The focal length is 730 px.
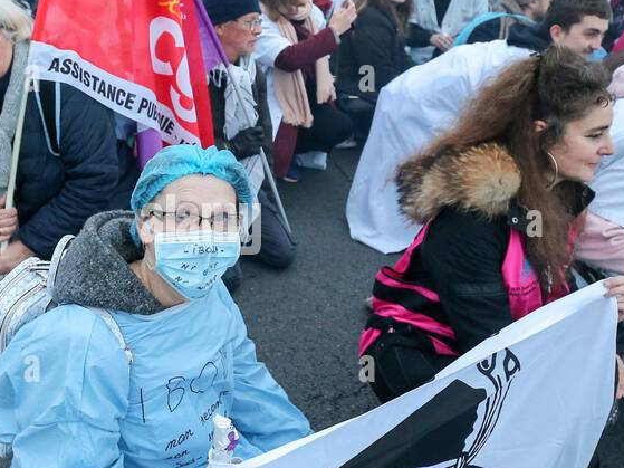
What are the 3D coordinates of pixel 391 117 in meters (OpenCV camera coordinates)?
(0.56, -0.85, 5.68)

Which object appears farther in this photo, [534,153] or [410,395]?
[534,153]

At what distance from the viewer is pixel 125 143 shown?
352cm

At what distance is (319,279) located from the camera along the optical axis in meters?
5.13

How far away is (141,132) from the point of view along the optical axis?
348cm

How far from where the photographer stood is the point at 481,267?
2719mm

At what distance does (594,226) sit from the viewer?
10.6ft

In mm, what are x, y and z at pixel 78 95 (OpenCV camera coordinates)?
(-999, -590, 3054)

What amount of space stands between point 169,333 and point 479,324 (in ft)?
4.22

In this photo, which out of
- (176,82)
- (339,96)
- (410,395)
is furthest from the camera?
(339,96)

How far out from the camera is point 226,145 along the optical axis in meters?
4.75

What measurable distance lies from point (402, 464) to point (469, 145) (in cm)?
124

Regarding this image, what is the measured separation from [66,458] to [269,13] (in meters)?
4.70

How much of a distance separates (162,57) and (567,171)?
1.50 metres

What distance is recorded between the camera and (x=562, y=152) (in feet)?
9.13

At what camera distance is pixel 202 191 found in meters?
1.82

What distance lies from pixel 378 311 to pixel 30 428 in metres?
1.77

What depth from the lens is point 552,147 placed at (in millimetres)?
2795

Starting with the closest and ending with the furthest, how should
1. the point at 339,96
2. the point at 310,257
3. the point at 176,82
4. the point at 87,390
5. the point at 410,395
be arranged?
1. the point at 87,390
2. the point at 410,395
3. the point at 176,82
4. the point at 310,257
5. the point at 339,96

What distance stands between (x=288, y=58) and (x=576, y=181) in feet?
10.2

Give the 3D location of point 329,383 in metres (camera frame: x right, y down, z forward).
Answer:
(0.08, 0.82, 4.03)

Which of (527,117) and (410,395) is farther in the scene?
(527,117)
